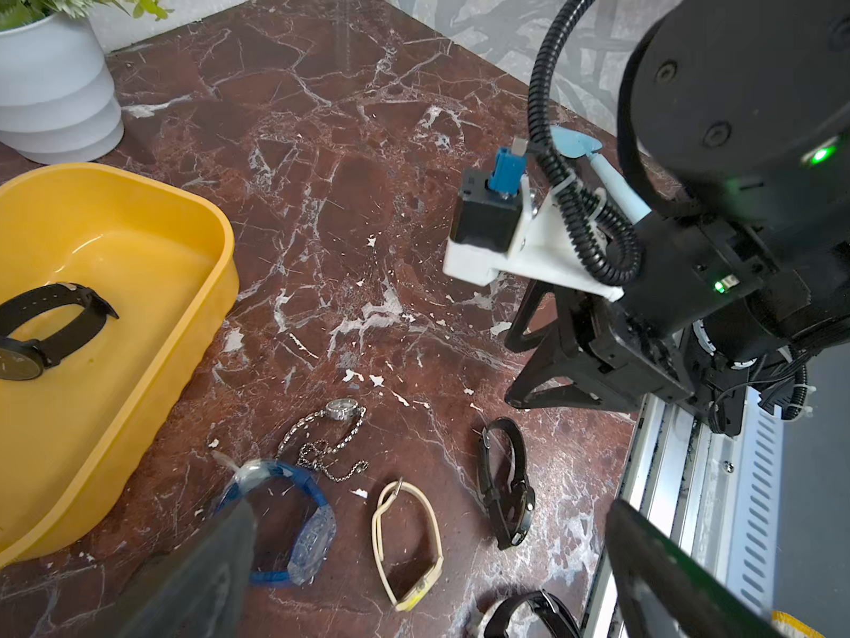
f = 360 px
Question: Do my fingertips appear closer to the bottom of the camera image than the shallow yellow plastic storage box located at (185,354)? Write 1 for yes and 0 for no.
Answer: 1

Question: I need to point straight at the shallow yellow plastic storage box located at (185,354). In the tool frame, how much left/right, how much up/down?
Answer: left 6.8 inches, then down 1.8 inches

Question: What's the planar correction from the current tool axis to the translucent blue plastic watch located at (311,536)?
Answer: left 3.0 inches, then down 4.9 inches

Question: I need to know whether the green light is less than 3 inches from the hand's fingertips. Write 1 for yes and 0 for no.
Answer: 0

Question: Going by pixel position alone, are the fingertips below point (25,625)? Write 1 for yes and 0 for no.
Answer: 0

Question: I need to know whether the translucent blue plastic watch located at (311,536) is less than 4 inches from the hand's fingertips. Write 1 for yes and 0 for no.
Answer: 0

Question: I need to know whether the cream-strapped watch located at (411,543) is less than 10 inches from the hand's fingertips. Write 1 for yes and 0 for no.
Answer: 1

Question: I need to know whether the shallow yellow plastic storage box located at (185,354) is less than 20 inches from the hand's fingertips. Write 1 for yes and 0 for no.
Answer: 1

